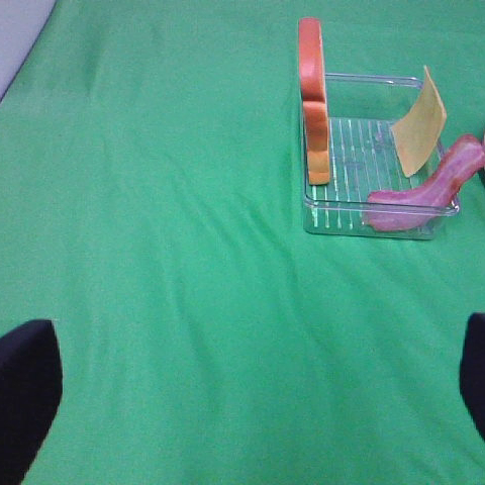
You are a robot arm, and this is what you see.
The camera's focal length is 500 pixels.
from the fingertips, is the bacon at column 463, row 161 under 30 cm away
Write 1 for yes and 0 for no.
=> 0
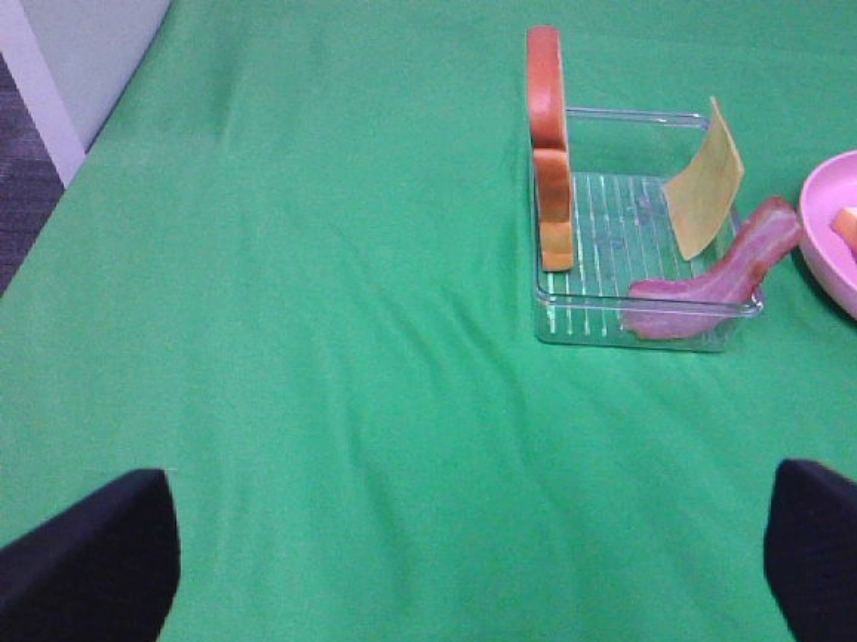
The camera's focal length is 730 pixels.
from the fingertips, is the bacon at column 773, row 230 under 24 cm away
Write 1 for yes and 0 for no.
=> 0
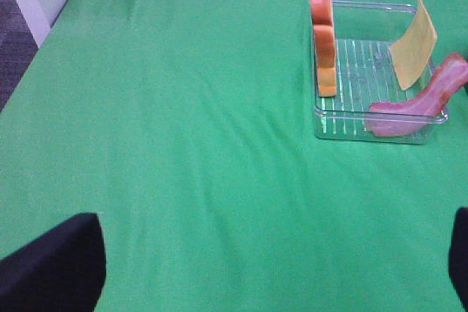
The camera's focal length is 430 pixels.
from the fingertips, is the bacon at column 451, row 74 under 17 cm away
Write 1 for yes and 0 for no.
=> 0
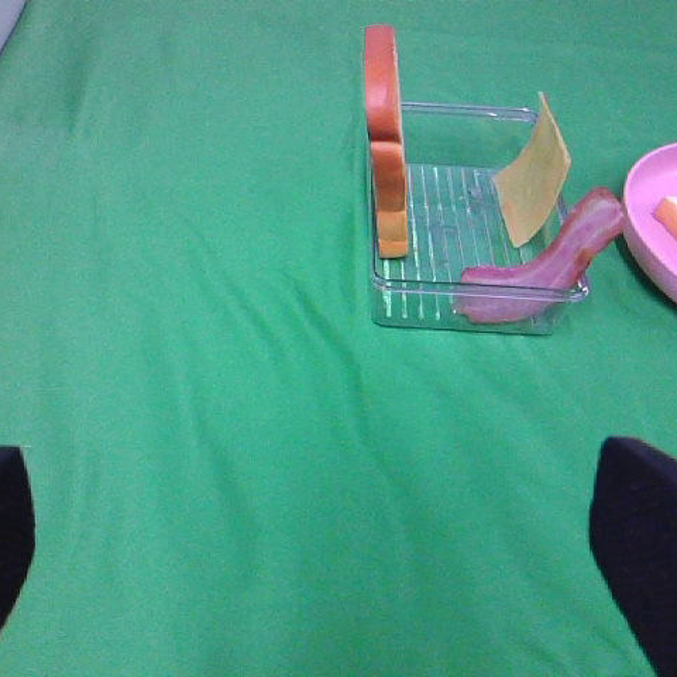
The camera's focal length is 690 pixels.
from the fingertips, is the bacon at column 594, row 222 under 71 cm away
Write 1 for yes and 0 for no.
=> 1
